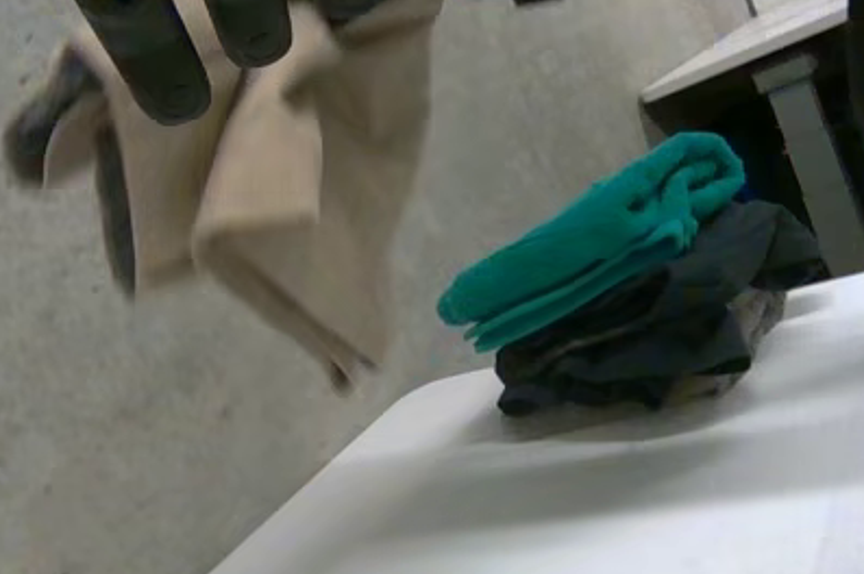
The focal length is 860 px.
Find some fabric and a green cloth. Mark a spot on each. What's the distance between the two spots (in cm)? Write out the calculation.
Fabric: at (690, 316), depth ≈ 58.2 cm
Green cloth: at (638, 218), depth ≈ 57.5 cm
Difference in the image plane ≈ 7.5 cm
Depth difference = 58.2 - 57.5 = 0.7 cm
Total distance = √(difference in the image plane² + depth difference²) = √(7.5² + 0.7²) = 7.5 cm
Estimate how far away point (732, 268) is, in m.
0.60
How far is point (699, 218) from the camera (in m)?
0.63
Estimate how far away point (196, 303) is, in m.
0.81
